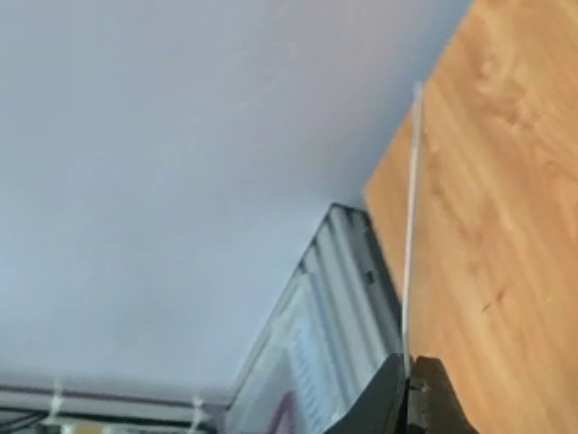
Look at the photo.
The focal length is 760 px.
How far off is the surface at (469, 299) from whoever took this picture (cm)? 48.3 cm.
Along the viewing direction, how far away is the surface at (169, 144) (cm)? 65.2 cm.
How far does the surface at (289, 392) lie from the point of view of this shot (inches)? 27.8 in.
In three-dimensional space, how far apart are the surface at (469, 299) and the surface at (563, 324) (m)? 0.094 m.
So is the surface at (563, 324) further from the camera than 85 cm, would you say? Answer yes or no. No.
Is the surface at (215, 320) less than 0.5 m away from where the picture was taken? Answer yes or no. No.
